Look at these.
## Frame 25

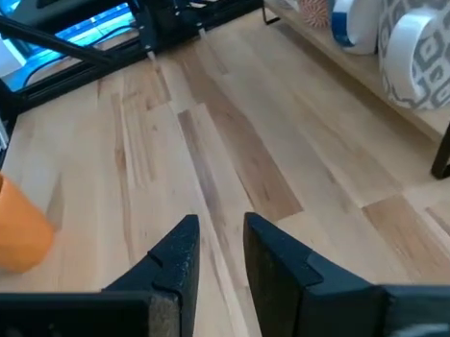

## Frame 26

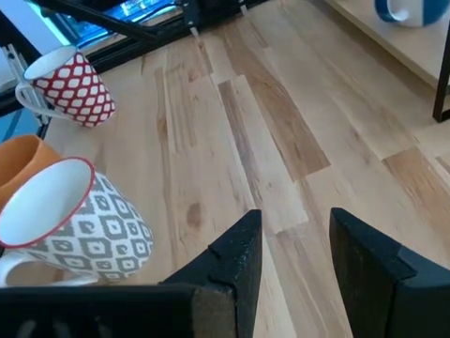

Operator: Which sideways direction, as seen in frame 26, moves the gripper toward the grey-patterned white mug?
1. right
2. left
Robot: 2
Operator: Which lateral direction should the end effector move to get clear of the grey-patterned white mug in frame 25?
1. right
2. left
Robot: 2
